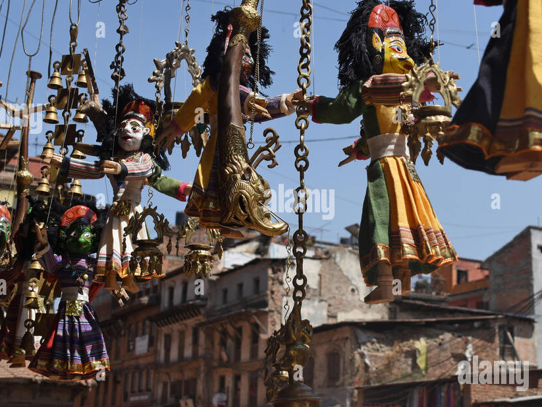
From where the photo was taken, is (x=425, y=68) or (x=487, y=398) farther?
(x=487, y=398)

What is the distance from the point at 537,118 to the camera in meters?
3.01

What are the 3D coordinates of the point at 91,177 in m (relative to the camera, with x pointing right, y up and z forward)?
(-1.31, 0.19, 5.92)

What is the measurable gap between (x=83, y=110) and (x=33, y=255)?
140 centimetres

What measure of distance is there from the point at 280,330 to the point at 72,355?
2.76 metres

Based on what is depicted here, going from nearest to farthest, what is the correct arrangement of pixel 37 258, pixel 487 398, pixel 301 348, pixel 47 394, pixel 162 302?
1. pixel 301 348
2. pixel 37 258
3. pixel 487 398
4. pixel 47 394
5. pixel 162 302

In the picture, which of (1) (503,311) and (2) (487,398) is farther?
(1) (503,311)

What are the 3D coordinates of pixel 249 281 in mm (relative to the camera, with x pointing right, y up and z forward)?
(-1026, -3824, 39008)

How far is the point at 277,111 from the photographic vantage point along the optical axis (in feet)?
16.4

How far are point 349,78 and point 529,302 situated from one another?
31.6 m

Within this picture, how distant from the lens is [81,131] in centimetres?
666

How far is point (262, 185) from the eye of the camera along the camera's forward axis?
4.23m

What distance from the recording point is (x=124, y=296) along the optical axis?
6.22 metres

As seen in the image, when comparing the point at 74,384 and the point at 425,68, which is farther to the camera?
the point at 74,384

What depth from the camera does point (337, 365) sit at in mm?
31897

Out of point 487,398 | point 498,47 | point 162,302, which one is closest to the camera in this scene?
point 498,47

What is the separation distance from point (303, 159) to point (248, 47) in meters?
1.47

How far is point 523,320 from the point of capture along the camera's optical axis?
3133cm

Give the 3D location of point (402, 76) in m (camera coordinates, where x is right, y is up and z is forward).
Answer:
(0.72, 0.69, 4.39)

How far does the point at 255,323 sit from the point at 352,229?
7801 millimetres

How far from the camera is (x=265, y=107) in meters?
4.98

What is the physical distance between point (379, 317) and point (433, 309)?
271 centimetres

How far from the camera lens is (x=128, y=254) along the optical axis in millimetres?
6035
